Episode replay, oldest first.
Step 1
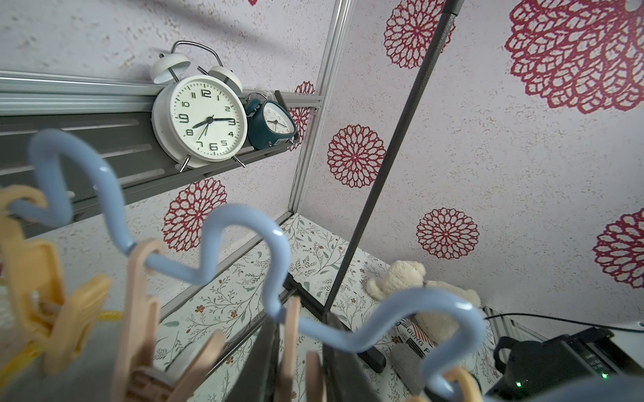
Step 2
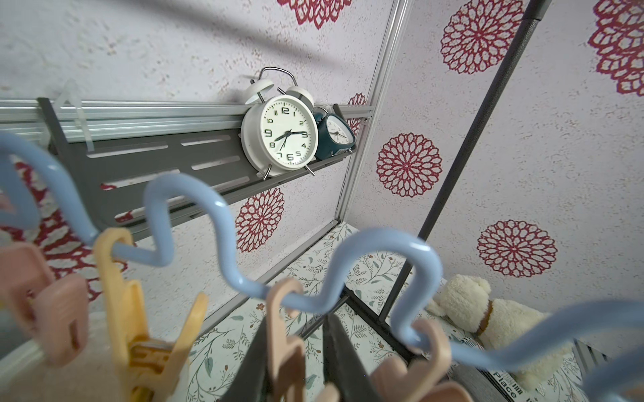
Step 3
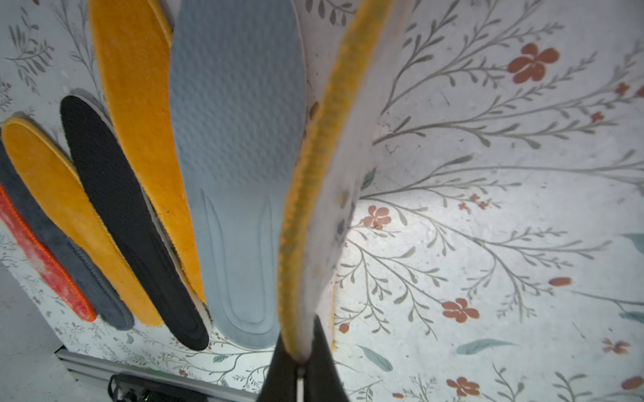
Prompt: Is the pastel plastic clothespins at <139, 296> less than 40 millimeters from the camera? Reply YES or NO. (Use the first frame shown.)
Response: NO.

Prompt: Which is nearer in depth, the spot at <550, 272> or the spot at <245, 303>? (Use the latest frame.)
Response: spot at <550, 272>

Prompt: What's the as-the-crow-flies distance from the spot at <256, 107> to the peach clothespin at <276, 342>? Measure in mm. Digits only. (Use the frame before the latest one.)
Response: 321

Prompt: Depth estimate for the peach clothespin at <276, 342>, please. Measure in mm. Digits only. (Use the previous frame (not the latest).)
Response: 70

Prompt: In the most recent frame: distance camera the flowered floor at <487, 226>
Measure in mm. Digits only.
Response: 116

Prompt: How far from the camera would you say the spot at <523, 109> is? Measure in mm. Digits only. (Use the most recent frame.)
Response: 95

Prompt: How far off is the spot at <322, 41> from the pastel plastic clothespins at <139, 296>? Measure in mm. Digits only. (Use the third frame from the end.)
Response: 777

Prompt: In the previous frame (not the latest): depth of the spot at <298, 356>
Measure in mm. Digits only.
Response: 76

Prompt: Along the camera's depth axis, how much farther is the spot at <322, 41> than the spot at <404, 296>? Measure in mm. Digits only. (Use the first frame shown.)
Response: 604

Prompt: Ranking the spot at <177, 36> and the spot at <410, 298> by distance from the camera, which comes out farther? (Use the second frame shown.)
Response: spot at <177, 36>

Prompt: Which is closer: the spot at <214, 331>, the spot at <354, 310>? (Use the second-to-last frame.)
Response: spot at <214, 331>

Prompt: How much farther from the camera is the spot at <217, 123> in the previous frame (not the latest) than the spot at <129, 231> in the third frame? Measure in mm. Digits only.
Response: 104

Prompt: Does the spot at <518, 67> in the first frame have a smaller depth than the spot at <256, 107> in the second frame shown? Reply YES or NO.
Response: NO.

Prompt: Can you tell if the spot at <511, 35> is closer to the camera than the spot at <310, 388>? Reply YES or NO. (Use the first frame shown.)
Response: NO.

